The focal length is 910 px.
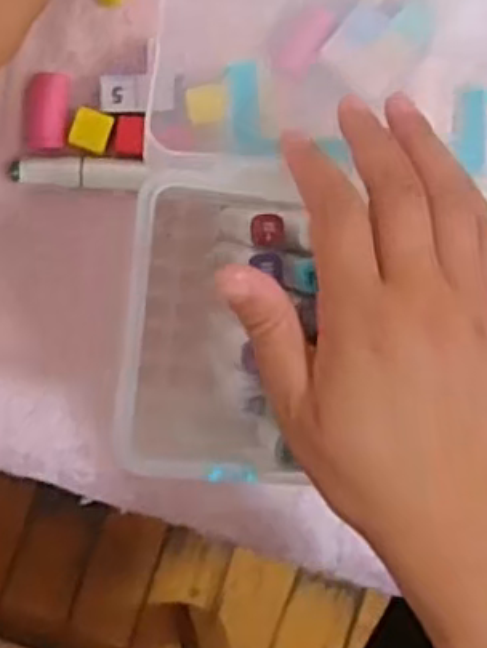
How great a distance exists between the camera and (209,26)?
462mm

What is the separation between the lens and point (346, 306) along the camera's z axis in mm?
318

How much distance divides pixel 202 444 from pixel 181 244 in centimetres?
10.7

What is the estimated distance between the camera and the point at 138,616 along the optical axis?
3.292 ft

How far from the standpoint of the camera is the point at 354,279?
319 mm

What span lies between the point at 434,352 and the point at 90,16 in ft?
0.907

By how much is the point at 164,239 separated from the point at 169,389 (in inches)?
3.20

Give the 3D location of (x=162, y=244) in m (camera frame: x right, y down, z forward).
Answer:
(-0.044, -0.044, 0.490)

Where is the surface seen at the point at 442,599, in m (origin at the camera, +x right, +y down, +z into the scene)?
(0.066, 0.092, 0.337)

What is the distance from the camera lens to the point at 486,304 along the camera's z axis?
0.328 metres

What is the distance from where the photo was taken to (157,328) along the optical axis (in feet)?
1.623

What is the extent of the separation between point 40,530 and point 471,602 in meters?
0.742

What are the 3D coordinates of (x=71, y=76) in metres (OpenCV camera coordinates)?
(-0.093, -0.134, 0.470)

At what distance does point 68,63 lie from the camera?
47.3 cm

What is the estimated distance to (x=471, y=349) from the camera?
1.062 feet

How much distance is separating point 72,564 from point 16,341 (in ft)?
1.903

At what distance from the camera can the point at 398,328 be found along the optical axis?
31.7 centimetres

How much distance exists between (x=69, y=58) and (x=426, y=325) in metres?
0.262
